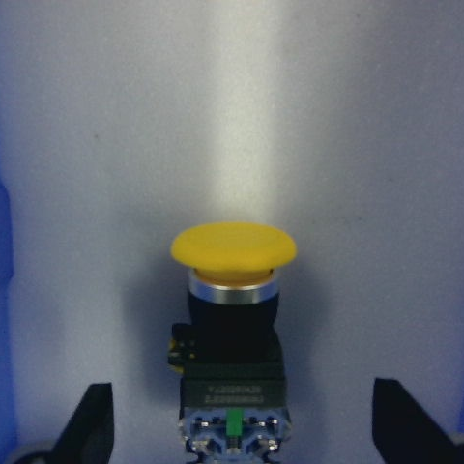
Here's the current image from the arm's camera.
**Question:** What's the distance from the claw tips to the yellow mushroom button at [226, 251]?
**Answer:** 5.5 cm

